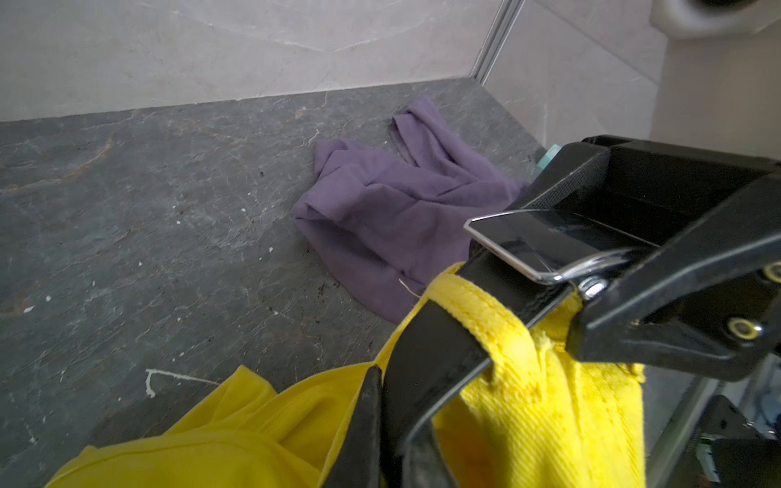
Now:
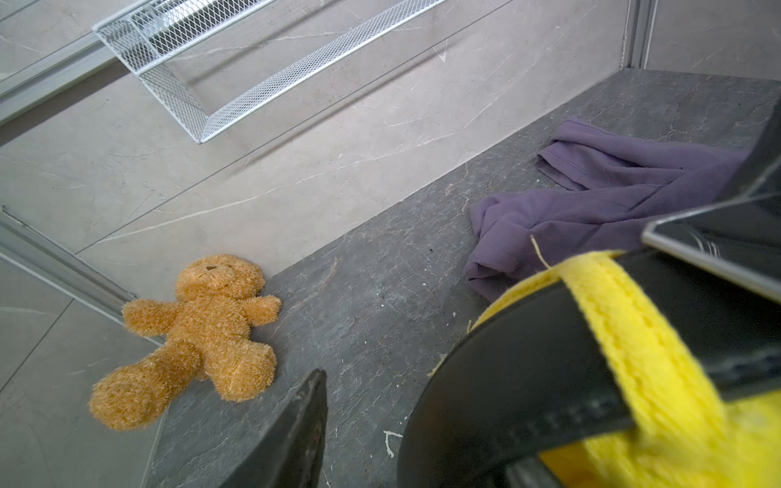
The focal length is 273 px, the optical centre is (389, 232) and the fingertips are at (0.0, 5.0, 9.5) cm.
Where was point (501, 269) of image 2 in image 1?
[330, 216]
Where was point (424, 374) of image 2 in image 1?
[218, 308]
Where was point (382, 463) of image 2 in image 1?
[135, 405]
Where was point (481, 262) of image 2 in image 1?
[312, 205]
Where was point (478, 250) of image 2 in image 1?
[314, 191]
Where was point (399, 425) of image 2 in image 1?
[171, 363]
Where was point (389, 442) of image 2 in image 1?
[151, 381]
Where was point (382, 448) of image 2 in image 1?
[139, 388]
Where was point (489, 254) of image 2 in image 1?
[323, 198]
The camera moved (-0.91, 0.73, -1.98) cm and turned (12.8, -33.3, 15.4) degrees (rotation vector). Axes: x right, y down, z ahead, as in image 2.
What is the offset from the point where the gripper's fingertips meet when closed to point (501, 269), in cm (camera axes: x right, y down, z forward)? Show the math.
Match in image 1: (330, 216)
Lens distortion: small
Corrected for the turn = (330, 216) rotated by (-12.8, 33.3, -15.4) degrees = (500, 274)
Disparity in y = 274 − 269 = 5 px, too small to triangulate
Estimated depth ≈ 32.6 cm
Right of the camera ≈ 13.3 cm
Down from the camera ≈ 4.0 cm
Offset = (right, down, depth) − fingertips = (13.3, 4.0, 32.6) − (0.0, 5.0, 9.5) = (13.3, -1.0, 23.1) cm
Between the fingers? no
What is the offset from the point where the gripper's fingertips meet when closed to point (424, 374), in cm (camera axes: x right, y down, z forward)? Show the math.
Match in image 1: (218, 308)
Lens distortion: small, but non-square pixels can throw off triangulation
Estimated depth ≈ 33.3 cm
Right of the camera ≈ 4.2 cm
Down from the camera ≈ 16.2 cm
Offset = (right, down, depth) − fingertips = (4.2, 16.2, 33.3) − (0.0, 5.0, 9.5) = (4.2, 11.2, 23.8) cm
Between the fingers? no
